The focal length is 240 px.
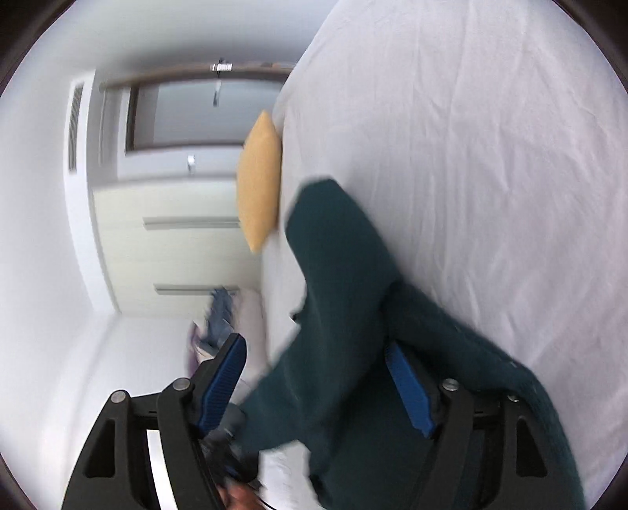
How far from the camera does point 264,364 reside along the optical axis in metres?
1.30

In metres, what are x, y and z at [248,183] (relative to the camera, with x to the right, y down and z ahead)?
(-0.208, -0.272, 0.685)

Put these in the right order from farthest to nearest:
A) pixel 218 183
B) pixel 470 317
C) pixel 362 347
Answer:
pixel 218 183 → pixel 362 347 → pixel 470 317

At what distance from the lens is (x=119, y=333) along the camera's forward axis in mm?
2203

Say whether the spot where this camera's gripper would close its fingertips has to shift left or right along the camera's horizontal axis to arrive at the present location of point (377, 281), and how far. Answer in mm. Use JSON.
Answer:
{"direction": "right", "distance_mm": 32}

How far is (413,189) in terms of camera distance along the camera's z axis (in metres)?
0.12

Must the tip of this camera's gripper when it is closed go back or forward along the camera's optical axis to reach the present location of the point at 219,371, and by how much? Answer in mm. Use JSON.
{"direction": "back", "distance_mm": 43}

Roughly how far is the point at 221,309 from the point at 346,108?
1495mm

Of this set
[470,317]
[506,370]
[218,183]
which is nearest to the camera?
[506,370]

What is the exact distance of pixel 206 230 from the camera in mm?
2281

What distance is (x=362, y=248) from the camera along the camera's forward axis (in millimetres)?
140

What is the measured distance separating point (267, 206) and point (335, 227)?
594mm

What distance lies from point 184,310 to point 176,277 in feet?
1.55

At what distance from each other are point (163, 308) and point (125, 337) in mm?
664

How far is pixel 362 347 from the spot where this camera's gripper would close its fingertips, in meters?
0.03

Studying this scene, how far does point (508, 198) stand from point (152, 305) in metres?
3.29

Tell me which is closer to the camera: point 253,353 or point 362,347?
point 362,347

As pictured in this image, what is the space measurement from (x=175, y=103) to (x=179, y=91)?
0.773ft

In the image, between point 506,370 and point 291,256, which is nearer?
point 506,370

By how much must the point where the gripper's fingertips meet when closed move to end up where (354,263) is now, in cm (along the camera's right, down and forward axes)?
(2.1, -4.1, 0.8)

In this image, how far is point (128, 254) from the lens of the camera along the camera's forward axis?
2.16 m

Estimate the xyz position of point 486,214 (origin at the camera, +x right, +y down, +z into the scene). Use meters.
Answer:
(0.068, -0.023, 0.078)

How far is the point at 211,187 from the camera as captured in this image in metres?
2.11

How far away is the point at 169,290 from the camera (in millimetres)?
2483

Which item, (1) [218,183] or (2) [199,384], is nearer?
(2) [199,384]

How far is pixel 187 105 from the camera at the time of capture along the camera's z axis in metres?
2.88

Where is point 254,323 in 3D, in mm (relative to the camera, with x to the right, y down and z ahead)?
(-398, 326, 1481)
